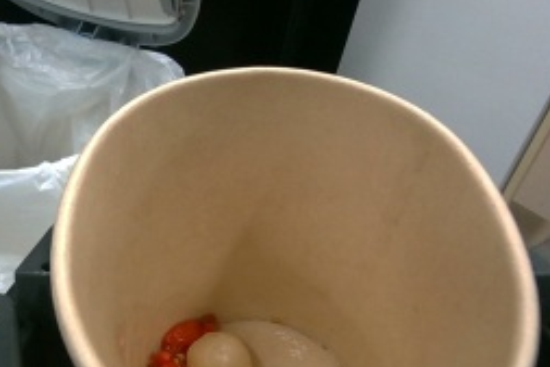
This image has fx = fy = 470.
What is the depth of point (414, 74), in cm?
151.6
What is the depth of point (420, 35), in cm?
147.1
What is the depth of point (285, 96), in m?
0.103
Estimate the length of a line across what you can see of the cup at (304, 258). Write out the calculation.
Actual size ≈ 7.1 cm
Endpoints: (53, 258), (527, 258)
Apparent size = 527 − 53 = 474 px
